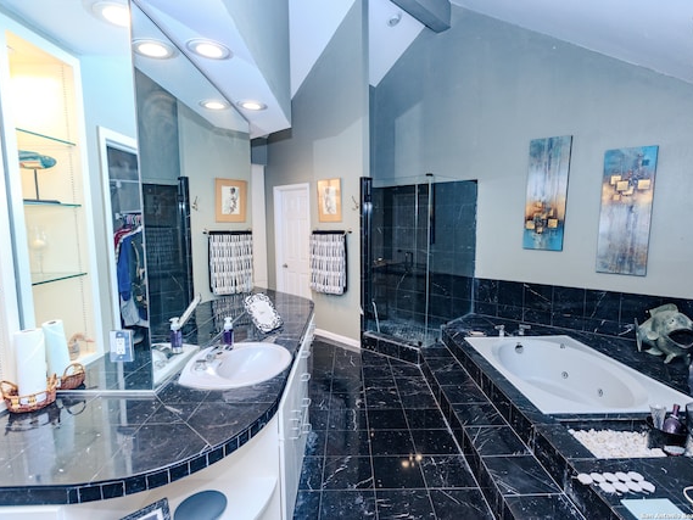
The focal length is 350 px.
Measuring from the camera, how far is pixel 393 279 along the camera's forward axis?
4.66 meters

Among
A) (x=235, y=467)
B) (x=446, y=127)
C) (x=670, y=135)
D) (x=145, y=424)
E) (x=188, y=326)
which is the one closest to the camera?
(x=145, y=424)

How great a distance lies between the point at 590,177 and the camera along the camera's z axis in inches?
136

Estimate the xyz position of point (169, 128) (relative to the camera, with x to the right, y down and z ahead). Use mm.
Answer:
(-920, -686, 1856)

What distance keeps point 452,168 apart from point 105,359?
4043 millimetres

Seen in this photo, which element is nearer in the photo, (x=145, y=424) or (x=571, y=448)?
(x=145, y=424)

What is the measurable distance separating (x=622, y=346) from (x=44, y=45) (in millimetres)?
4378

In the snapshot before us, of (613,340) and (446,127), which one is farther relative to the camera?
(446,127)

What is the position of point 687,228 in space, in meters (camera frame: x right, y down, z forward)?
(2.98, -0.27, 2.97)

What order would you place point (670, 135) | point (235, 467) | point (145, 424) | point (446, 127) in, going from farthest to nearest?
point (446, 127)
point (670, 135)
point (235, 467)
point (145, 424)

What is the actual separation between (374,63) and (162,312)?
14.7 feet

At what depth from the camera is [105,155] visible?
1.53 m

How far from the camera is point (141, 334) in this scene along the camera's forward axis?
1629mm

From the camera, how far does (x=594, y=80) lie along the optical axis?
3.35m

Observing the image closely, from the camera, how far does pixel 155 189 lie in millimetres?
1685

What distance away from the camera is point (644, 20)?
2.11 metres

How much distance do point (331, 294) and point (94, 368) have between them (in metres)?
3.11

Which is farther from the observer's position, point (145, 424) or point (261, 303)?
point (261, 303)

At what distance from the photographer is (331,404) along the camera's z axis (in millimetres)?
3088

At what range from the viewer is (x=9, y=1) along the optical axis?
131cm

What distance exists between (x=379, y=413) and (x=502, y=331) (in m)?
1.52

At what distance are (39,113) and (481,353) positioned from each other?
129 inches

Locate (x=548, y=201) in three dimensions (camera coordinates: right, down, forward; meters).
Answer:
(2.17, -0.63, 3.70)
